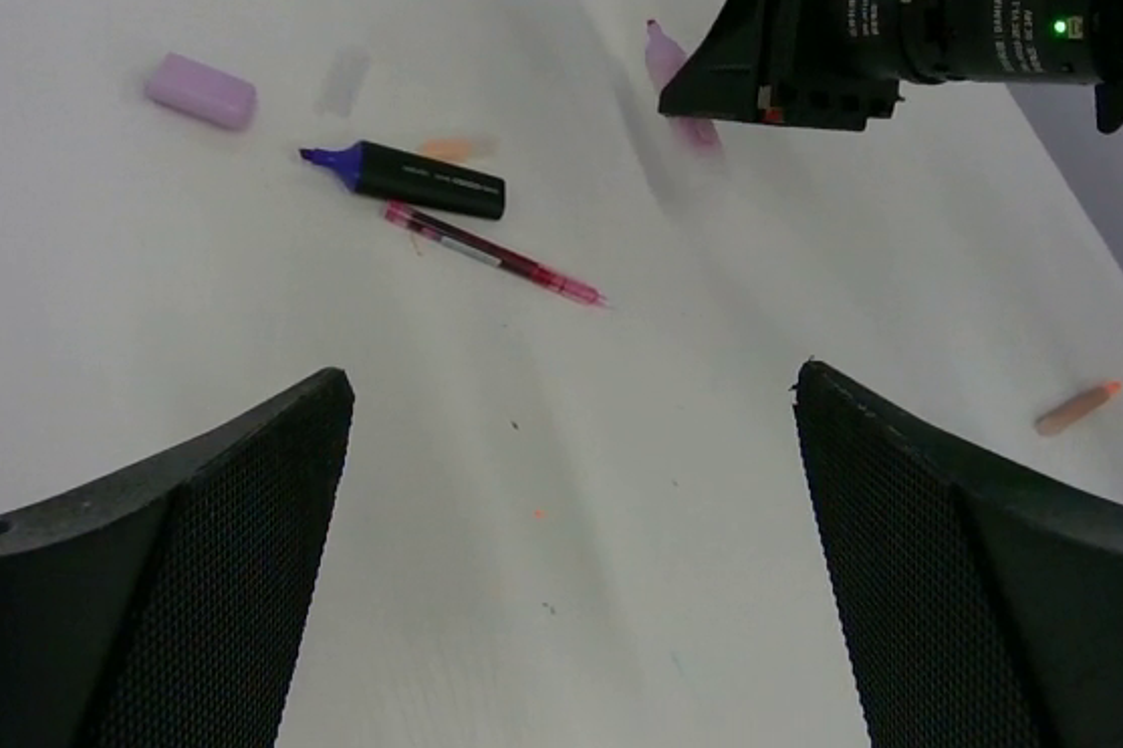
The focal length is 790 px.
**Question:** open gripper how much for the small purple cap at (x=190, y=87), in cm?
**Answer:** 2.3 centimetres.

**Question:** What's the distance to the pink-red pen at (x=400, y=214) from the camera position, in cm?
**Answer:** 37.1 centimetres.

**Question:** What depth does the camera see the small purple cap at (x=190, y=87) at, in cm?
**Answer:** 34.6 centimetres.

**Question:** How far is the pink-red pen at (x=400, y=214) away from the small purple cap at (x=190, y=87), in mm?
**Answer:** 106 millimetres.

